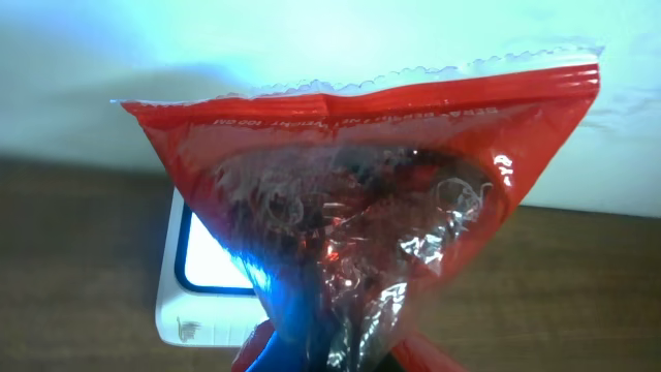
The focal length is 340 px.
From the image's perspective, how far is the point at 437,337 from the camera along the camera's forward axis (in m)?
0.29

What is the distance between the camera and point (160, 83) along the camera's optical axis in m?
0.23

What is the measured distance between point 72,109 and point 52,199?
7.6cm

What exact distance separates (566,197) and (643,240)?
0.471ft

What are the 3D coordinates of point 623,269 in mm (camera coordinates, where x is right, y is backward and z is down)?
(358, -402, 102)

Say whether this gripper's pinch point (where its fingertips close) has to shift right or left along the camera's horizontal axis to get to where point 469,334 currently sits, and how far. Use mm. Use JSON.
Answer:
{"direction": "right", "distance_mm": 129}

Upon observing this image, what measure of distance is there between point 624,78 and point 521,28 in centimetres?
11.1

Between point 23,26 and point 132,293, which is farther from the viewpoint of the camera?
point 132,293

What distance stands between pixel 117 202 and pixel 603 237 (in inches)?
21.55

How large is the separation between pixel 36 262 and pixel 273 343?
10.46 inches

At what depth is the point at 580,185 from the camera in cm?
38.5

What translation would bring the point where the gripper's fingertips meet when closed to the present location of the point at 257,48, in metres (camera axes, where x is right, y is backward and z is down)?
(-0.044, -0.119, -0.122)

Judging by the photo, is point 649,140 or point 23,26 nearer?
point 23,26

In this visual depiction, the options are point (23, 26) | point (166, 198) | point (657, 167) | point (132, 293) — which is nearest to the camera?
point (23, 26)

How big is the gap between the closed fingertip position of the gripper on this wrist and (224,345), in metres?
0.18

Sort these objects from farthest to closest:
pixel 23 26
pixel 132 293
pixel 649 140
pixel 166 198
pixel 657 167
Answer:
1. pixel 657 167
2. pixel 649 140
3. pixel 166 198
4. pixel 132 293
5. pixel 23 26

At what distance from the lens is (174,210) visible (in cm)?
21.5

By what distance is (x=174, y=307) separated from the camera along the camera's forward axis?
197mm

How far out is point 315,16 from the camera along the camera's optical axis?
0.20 meters

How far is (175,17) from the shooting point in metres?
0.19

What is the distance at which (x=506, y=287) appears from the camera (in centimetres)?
34.0

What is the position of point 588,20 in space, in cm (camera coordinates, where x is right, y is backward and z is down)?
(16.5, -21.0, -10.4)

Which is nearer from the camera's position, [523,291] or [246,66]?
[246,66]

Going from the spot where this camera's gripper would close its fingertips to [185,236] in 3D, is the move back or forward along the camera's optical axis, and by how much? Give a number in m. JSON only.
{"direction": "forward", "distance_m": 0.115}

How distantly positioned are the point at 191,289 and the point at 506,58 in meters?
0.25

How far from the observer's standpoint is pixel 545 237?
393mm

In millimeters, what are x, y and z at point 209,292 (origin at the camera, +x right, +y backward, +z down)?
(-71, -200, 65)
